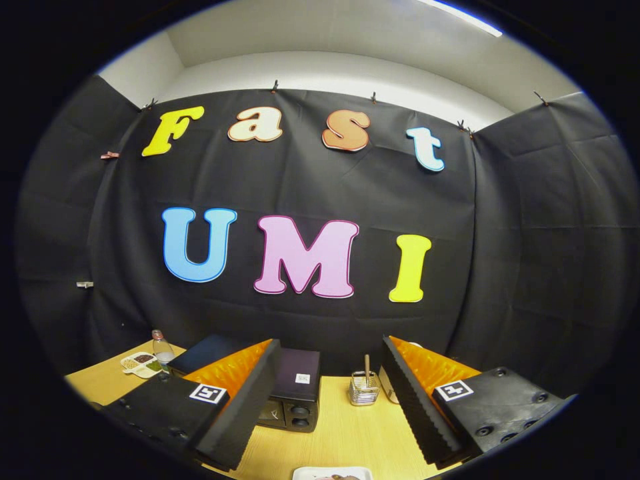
[INFO] lens-to-black toaster oven at pixel 293,394 distance: 384 millimetres
[INFO] straight-line distance point 229,191 to the black toaster oven at pixel 293,394: 783 millimetres
[INFO] camera-to-point 224,337 distance: 689 millimetres
[INFO] spatial distance point 224,337 to point 342,121: 1121 millimetres
[INFO] estimated depth of point 342,121: 794 millimetres
[INFO] which nearer point 477,147 or point 229,191: point 229,191
